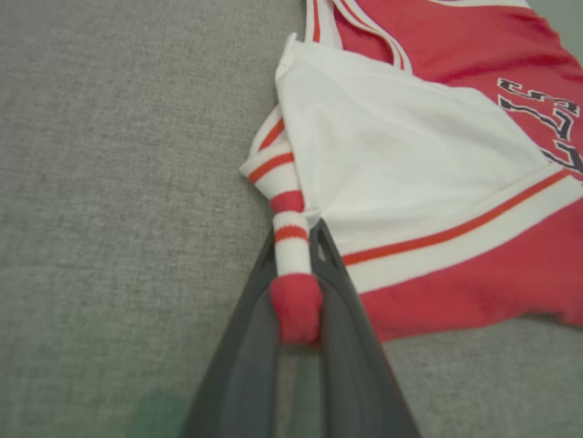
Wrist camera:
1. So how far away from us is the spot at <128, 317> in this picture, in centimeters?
7.7
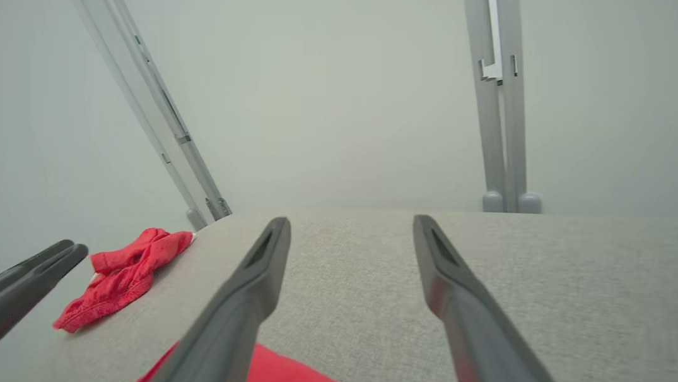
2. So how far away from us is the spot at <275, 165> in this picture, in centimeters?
97.9
